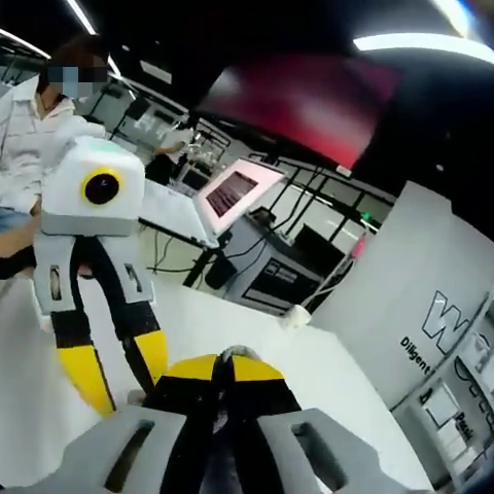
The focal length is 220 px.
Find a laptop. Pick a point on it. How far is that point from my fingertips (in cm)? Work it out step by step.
Where the fingertips would meet: at (236, 345), depth ≈ 12.8 cm
Laptop: at (199, 218), depth ≈ 61.4 cm
Ahead = object depth − fingertip depth = 61.4 − 12.8 = 48.6 cm
Right of the fingertips ≈ -6.7 cm
Down from the fingertips ≈ -16.5 cm
Total distance = √(ahead² + right² + down²) = √(48.6² + (-6.7)² + (-16.5)²) = 51.8 cm
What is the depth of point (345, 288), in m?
2.333
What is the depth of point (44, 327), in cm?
9.0
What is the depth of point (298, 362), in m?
0.538
